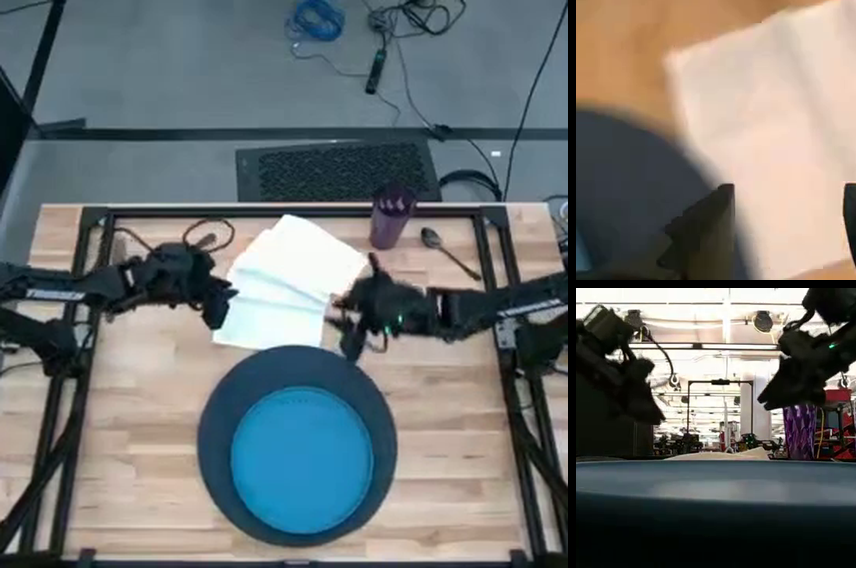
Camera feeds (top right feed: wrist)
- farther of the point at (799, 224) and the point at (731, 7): the point at (731, 7)
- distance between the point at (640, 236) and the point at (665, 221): 1.9 cm
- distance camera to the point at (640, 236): 24.2 cm
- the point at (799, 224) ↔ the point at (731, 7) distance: 25.9 cm
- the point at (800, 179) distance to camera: 23.9 cm
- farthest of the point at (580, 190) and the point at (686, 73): the point at (686, 73)
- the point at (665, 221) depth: 24.4 cm
